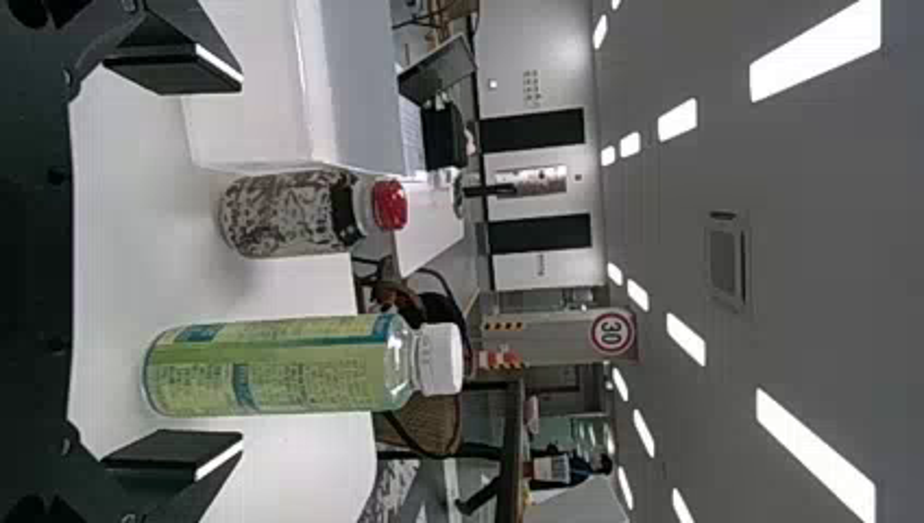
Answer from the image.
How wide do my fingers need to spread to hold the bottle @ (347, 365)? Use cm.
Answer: 5.2 cm.
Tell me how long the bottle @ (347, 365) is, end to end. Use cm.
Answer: 18.2 cm.
